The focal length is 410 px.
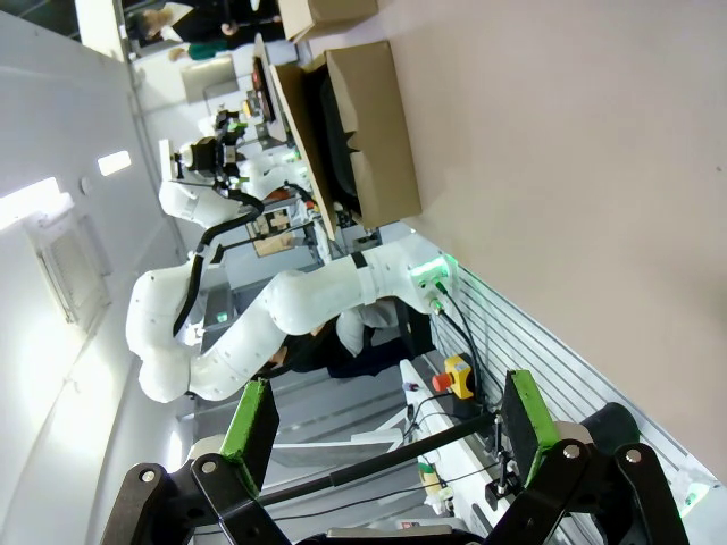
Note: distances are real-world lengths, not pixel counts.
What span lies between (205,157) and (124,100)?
16.170 feet

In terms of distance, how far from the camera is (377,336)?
358.6 cm

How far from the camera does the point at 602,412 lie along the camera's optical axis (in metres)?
0.463

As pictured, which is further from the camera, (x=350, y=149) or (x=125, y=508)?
(x=350, y=149)

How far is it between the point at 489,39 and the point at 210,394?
32.52 inches

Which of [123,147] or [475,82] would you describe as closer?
[475,82]

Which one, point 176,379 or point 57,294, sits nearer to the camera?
point 176,379

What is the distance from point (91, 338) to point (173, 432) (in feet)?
4.456

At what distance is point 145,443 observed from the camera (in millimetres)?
2853

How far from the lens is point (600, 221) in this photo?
0.244 meters

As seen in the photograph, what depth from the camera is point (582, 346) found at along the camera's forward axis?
0.301m

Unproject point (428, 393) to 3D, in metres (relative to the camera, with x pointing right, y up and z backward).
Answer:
(0.165, -0.286, -1.012)

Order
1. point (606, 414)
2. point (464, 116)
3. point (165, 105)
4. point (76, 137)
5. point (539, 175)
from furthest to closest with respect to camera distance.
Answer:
point (165, 105)
point (76, 137)
point (606, 414)
point (464, 116)
point (539, 175)

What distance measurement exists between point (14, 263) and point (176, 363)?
1.961m

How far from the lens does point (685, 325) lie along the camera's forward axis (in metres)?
0.189

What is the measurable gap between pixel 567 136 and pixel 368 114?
0.303 meters

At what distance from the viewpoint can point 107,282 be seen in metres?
3.077

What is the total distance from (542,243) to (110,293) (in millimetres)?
3643

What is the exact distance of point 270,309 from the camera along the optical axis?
0.830 meters

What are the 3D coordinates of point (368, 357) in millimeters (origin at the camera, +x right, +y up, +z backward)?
(40, -637, -3402)

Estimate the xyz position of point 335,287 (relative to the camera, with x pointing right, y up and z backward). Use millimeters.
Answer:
(-58, -15, -846)

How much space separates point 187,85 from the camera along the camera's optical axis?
4.917m

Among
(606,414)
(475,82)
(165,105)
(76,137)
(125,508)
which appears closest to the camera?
(125,508)
